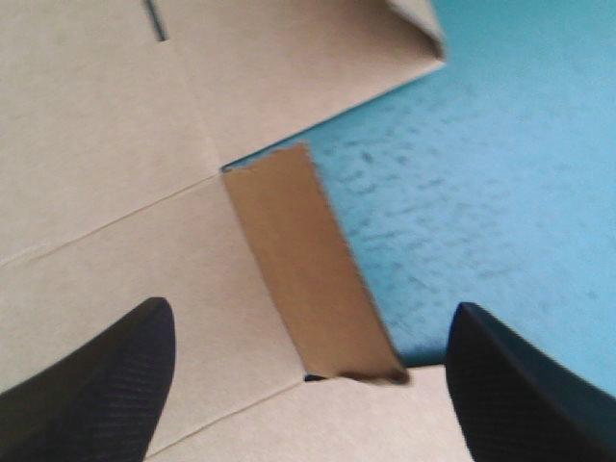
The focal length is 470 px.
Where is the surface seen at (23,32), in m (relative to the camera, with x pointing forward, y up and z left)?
(0.201, 0.074, 0.119)

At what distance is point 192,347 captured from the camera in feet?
0.684

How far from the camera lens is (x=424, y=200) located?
0.698 ft

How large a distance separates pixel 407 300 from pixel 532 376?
0.425ft

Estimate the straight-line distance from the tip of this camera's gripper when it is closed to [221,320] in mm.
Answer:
96

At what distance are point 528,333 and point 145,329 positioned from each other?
0.590 feet

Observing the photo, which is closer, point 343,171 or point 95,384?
point 95,384

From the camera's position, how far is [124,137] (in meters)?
0.204

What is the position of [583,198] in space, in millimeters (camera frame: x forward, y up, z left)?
(215, 4, -124)

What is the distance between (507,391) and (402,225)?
0.125m

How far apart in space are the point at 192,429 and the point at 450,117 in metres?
0.178

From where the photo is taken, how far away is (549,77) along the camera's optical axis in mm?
213

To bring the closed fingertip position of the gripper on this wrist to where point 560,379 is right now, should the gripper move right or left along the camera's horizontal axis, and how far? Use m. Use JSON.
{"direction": "right", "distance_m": 0.043}

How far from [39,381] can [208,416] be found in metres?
0.144

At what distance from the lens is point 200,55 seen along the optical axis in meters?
0.205

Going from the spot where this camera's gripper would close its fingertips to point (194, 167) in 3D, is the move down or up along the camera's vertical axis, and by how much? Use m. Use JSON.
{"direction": "up", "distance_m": 0.050}

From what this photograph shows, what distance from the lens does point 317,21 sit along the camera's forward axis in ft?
0.680

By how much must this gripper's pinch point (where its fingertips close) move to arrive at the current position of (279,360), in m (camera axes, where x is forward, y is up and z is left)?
(0.088, -0.035, 0.013)

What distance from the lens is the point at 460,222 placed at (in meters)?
0.214

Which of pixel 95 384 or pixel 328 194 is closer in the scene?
pixel 95 384

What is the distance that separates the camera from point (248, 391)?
0.211 meters

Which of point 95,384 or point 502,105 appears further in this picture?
point 502,105

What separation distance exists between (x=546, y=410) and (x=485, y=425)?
2.7cm

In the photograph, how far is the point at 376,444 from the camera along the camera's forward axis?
21.4 cm

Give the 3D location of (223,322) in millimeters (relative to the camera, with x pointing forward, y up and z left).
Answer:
(209, -50, 36)
